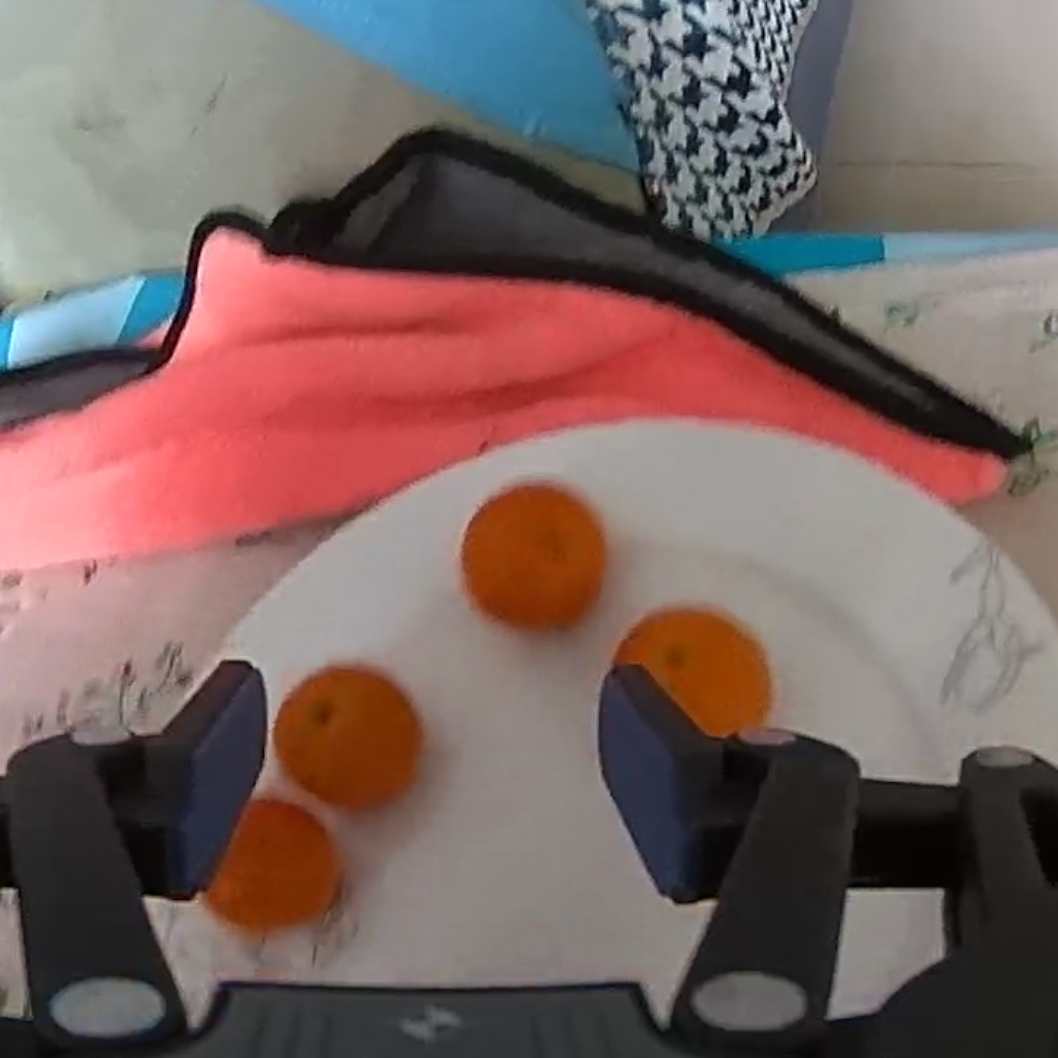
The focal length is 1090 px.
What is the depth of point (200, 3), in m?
0.318
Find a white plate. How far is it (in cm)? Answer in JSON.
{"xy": [908, 646], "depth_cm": 20.2}
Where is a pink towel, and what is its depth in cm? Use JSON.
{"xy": [307, 389], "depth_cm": 29.6}
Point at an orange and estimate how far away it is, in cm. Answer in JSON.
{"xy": [534, 547], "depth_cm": 23.6}
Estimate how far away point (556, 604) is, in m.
0.237
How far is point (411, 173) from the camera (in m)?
0.316
